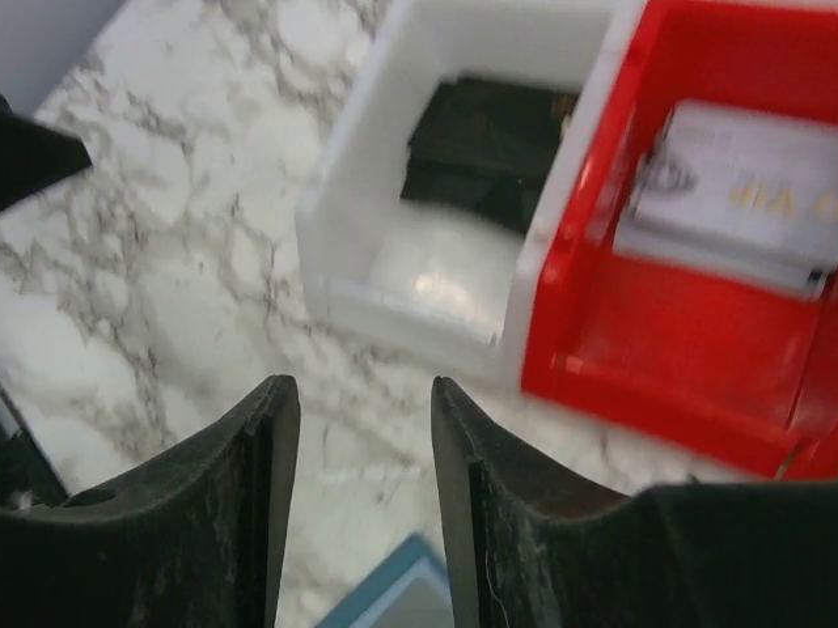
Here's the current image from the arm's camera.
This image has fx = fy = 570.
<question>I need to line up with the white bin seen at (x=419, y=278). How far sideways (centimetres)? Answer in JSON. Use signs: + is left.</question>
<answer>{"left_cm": -2.6}</answer>
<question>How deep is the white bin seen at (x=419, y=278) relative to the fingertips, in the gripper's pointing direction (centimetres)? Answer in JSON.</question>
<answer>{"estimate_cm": 14.6}</answer>
